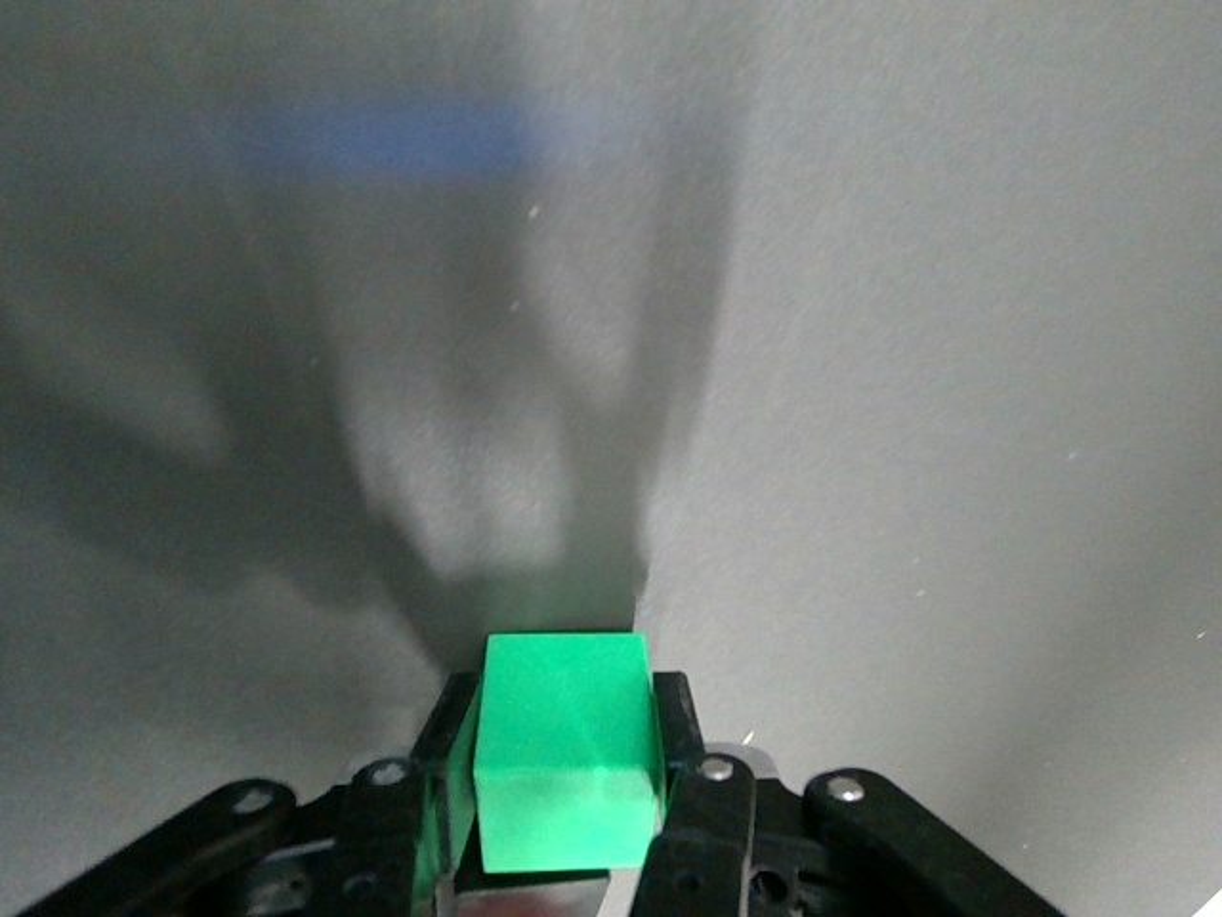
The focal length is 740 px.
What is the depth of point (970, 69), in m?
0.118
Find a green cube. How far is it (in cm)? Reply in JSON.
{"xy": [568, 747], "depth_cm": 13.6}
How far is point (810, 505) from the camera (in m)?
0.163
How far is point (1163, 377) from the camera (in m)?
0.165
